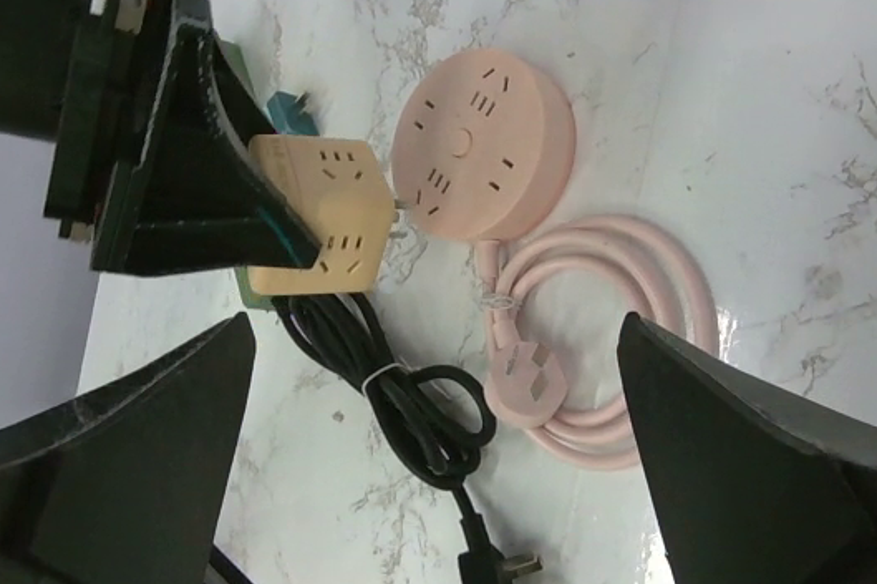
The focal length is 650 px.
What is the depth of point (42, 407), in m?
0.72
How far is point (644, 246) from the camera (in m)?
0.29
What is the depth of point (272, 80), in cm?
51.1
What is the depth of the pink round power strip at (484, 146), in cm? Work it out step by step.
Physical size ≈ 9.5 cm
Endpoints: (461, 240), (508, 53)
Size in the image = √((508 − 461)² + (240 − 53)²) = 193 px
Depth = focal length × physical size ÷ size in the image = 650 × 9.5 ÷ 193 = 32.0 cm
